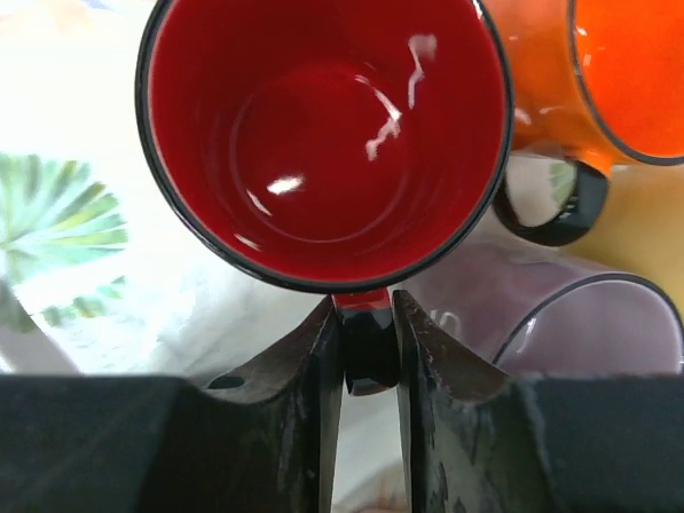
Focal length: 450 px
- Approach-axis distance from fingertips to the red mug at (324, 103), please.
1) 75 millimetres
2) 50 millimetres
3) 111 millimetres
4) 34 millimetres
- 2
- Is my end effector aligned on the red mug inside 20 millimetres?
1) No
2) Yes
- 1
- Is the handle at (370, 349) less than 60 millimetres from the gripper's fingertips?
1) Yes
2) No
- 1
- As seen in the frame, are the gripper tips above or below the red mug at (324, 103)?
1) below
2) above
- 1
